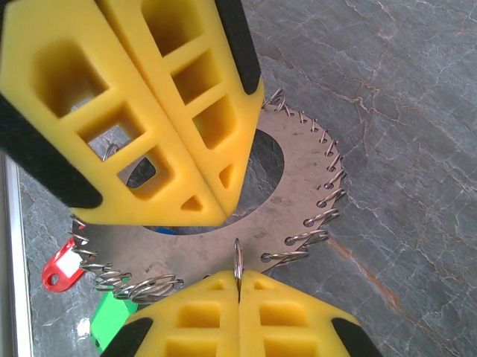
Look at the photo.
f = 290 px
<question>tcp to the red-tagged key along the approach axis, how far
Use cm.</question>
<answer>The axial distance from the jaws to the red-tagged key is 6.0 centimeters.</answer>
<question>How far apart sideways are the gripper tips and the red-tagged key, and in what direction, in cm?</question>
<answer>Relative to the jaws, the side-to-side position of the red-tagged key is 10.6 centimeters to the left.</answer>
